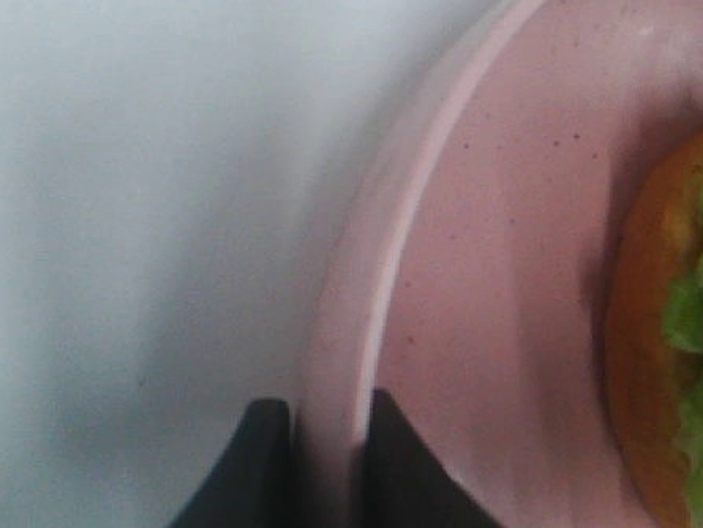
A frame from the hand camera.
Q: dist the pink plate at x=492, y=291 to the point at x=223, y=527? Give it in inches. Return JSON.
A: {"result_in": 3.5}
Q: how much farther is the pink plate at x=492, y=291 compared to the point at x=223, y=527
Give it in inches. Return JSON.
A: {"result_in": 3.0}
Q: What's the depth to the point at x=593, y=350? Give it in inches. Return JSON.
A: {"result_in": 6.8}
